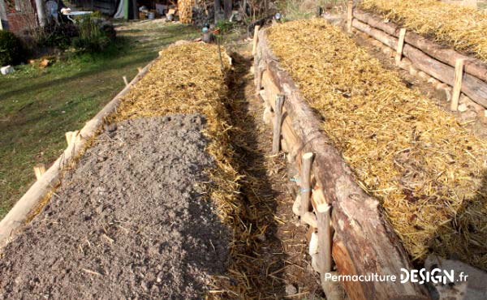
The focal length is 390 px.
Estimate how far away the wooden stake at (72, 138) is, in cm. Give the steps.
Opposite edges: (69, 131), (69, 145)
Real size ≈ 22.7 cm
Size in the image = 145 - 131 = 14 px
Depth = focal length × real size / size in the image = 390 × 22.7 / 14 = 632.4 cm
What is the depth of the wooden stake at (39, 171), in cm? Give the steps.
Opposite edges: (37, 165), (40, 177)
Real size ≈ 17.1 cm
Size in the image = √((40 - 37)² + (177 - 165)²) = 12 px
Depth = focal length × real size / size in the image = 390 × 17.1 / 12 = 555.8 cm
